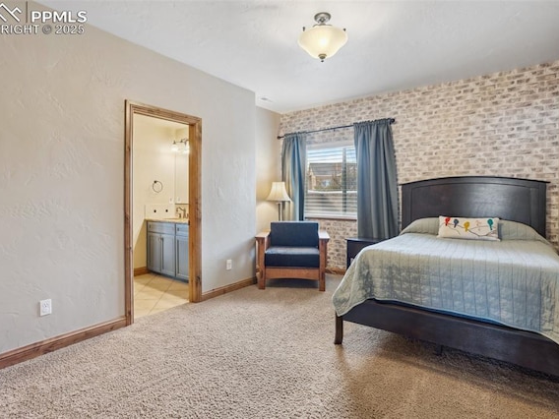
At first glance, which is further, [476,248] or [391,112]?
[391,112]

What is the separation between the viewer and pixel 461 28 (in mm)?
2616

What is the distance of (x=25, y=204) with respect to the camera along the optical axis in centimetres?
226

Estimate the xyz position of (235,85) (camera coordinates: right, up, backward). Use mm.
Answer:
(-555, 1578, -3963)

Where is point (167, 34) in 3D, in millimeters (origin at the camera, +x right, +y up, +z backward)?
(-982, 1537, -2749)

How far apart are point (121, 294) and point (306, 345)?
1728 mm

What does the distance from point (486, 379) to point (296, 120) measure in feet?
13.9

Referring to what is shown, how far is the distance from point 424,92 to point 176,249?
3885 mm

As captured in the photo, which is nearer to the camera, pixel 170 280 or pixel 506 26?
pixel 506 26

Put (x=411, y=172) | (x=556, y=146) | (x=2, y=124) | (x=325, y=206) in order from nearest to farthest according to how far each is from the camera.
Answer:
(x=2, y=124) → (x=556, y=146) → (x=411, y=172) → (x=325, y=206)

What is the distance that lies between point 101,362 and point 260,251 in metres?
2.15

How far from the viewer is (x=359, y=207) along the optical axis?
177 inches

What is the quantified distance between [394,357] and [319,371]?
0.61m

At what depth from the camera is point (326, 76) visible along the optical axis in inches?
145

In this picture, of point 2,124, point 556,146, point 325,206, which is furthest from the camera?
point 325,206

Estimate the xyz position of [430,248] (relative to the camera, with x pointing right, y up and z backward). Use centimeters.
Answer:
(121, -31, -250)

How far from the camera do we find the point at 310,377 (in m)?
2.04

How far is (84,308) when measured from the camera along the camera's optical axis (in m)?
2.59

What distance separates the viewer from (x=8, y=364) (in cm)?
217

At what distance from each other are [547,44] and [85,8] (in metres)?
4.00

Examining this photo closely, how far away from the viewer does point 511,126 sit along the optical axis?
11.5 feet

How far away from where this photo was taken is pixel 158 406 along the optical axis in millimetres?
1749
